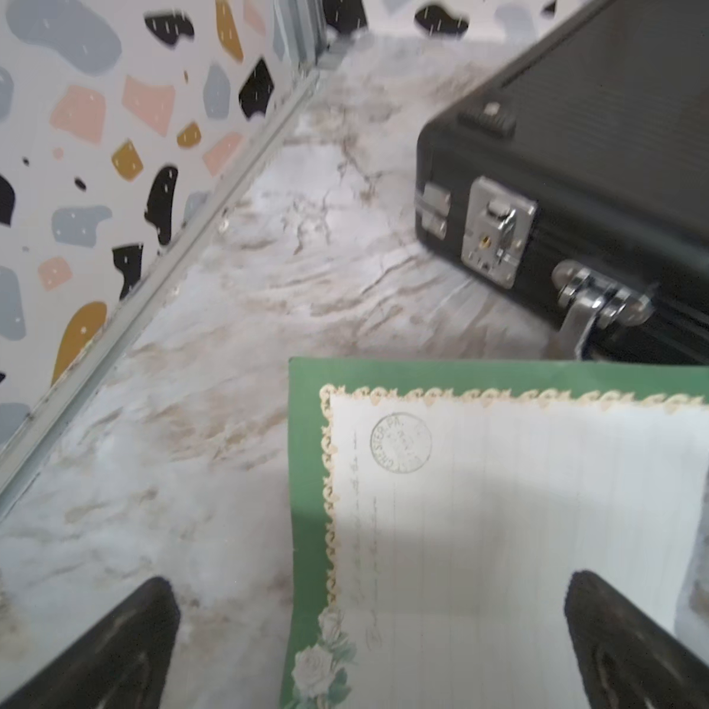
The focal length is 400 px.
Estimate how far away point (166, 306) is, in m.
0.225
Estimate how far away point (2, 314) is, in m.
0.234
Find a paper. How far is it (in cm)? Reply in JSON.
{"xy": [479, 478], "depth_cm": 11.3}
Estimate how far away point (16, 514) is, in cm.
17.0
